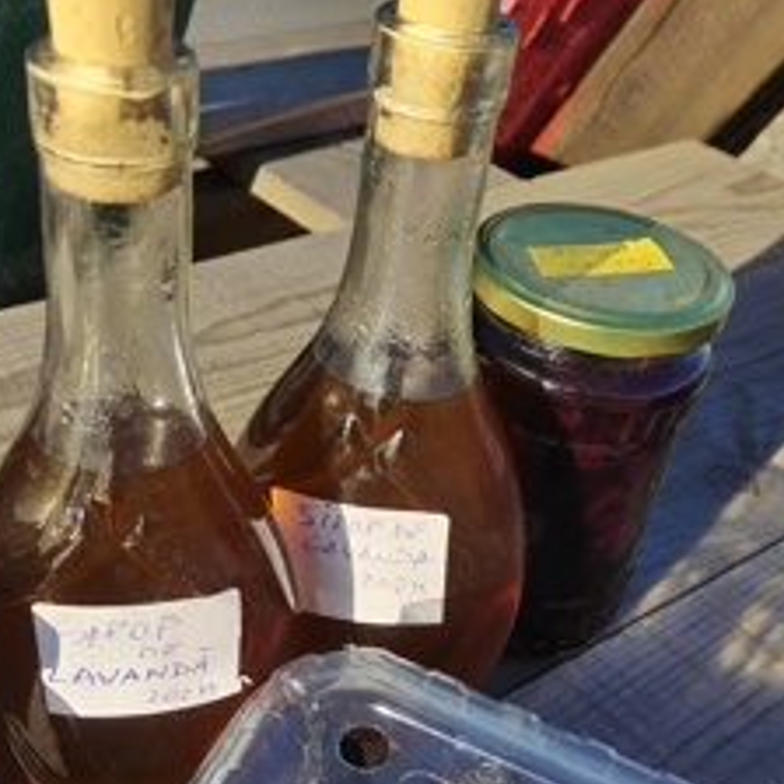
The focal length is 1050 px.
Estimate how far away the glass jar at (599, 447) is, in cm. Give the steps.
Edge pixels: (548, 202), (571, 650)
Physical size ≈ 16.6 cm
Size in the image = √((571 - 548)² + (650 - 202)²) = 449 px
Depth = focal length × physical size / size in the image = 1050 × 16.6 / 449 = 38.8 cm
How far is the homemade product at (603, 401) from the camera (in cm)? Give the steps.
Edge pixels: (573, 205), (573, 649)
Physical size ≈ 16.4 cm
Size in the image = 649 - 205 = 444 px
Depth = focal length × physical size / size in the image = 1050 × 16.4 / 444 = 38.8 cm
